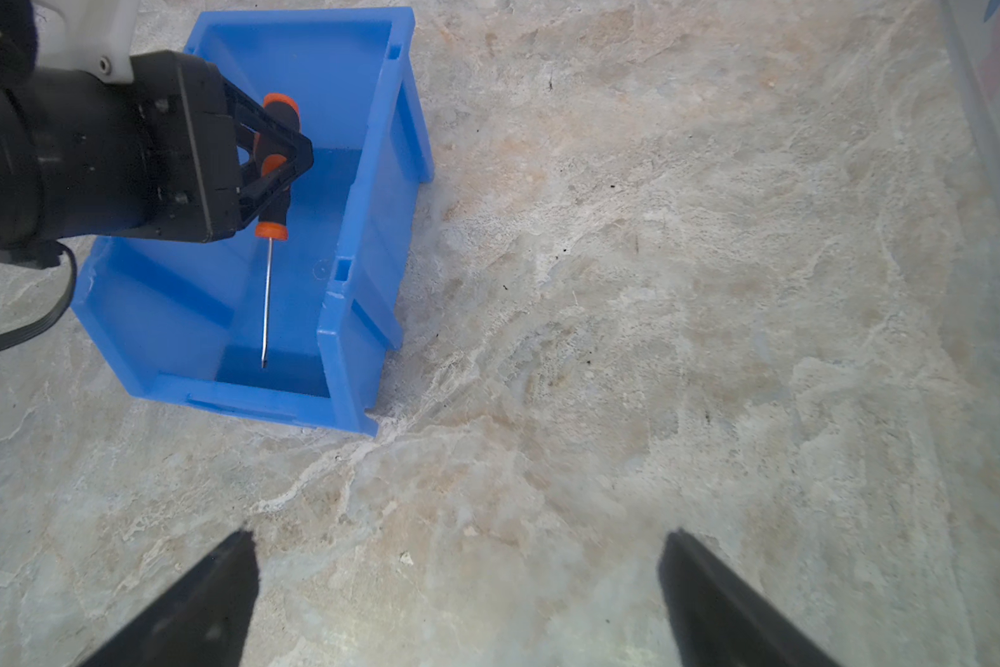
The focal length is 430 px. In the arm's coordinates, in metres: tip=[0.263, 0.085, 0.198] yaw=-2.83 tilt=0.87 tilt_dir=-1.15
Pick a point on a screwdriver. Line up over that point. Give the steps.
Screwdriver: at (278, 103)
Spot straight below the gripper: (495, 520)
Offset right in the image ≈ -0.115 m
Offset up in the image ≈ 0.211 m
Image right, in the arm's axes = (cos(yaw), sin(yaw)) = (cos(-2.83), sin(-2.83)) = (-0.952, -0.307)
Image up, in the arm's axes = (-sin(yaw), cos(yaw)) = (0.307, -0.952)
Move = offset right × image right + offset up × image up = -0.115 × (-0.952, -0.307) + 0.211 × (0.307, -0.952) = (0.174, -0.166) m
New position = tip + move = (0.263, 0.085) + (0.174, -0.166) = (0.437, -0.081) m
Length of the move = √(0.174² + (-0.166)²) = 0.240 m
Lined up already (within 0.02 m)? 0.240 ≥ 0.02, so no
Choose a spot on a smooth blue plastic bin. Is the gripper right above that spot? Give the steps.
Smooth blue plastic bin: at (168, 302)
Spot straight below the gripper: (495, 520)
Offset right in the image ≈ -0.204 m
Offset up in the image ≈ 0.121 m
Image right, in the arm's axes = (cos(yaw), sin(yaw)) = (cos(-2.83), sin(-2.83)) = (-0.952, -0.307)
Image up, in the arm's axes = (-sin(yaw), cos(yaw)) = (0.307, -0.952)
Move = offset right × image right + offset up × image up = -0.204 × (-0.952, -0.307) + 0.121 × (0.307, -0.952) = (0.231, -0.053) m
New position = tip + move = (0.263, 0.085) + (0.231, -0.053) = (0.494, 0.032) m
Length of the move = √(0.231² + (-0.053)²) = 0.237 m
Lined up (within 0.02 m)? 0.237 ≥ 0.02, so no
